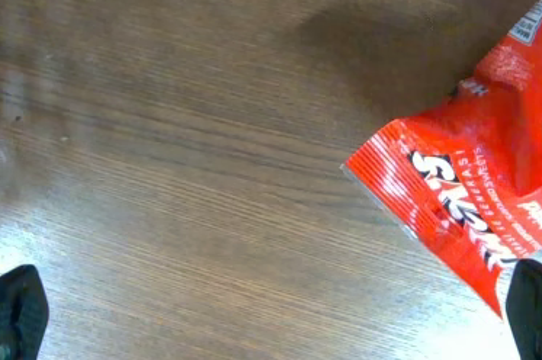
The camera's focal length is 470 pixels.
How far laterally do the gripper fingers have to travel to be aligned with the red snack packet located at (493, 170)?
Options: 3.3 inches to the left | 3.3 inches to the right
3.3 inches to the right

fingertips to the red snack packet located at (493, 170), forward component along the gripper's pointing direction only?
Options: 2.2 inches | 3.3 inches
3.3 inches

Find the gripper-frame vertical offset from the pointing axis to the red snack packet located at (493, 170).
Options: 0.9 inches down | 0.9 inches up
0.9 inches down

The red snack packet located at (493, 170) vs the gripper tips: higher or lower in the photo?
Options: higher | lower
higher

